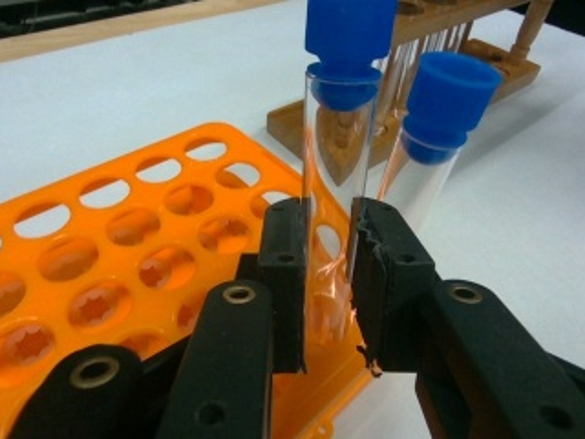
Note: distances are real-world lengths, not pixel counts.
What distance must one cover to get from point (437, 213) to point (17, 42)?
1.347 feet

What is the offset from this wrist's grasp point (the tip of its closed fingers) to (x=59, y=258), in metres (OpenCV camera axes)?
(-0.085, 0.005, 0.015)

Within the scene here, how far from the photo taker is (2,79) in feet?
0.95

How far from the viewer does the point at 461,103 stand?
0.245 feet

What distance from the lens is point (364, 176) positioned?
7.8 cm

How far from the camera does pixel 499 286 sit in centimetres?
19.2

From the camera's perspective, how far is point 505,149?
0.894ft

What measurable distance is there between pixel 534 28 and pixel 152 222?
1.095ft

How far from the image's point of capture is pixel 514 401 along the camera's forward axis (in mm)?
49

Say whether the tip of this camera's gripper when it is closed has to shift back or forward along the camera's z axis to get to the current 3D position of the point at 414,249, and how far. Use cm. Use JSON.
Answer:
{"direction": "back", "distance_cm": 3.5}

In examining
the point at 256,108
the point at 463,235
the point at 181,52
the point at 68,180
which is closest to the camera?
the point at 68,180

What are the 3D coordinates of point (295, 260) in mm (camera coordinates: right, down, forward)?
(1, 8, 79)

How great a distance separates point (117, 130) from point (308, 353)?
21.9cm

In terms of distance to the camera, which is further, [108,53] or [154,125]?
[108,53]

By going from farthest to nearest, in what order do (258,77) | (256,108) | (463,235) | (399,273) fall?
1. (258,77)
2. (256,108)
3. (463,235)
4. (399,273)

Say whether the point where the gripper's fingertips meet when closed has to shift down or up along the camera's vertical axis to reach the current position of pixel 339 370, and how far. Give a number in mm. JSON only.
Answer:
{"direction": "down", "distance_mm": 27}

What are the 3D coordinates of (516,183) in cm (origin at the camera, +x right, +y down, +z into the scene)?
(14.0, -2.2, 24.7)

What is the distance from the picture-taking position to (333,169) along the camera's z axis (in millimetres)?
73

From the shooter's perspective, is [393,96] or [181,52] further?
[181,52]

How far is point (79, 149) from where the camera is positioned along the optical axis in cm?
24.1

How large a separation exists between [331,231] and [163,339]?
60mm

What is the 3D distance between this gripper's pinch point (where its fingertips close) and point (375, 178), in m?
0.14

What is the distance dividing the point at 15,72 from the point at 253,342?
341mm

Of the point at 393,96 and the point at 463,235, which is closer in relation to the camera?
the point at 463,235

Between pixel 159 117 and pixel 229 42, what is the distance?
13.0 centimetres

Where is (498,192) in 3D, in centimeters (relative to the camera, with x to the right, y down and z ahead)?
(12.4, -1.6, 24.0)

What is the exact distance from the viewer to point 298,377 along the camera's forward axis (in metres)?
0.09
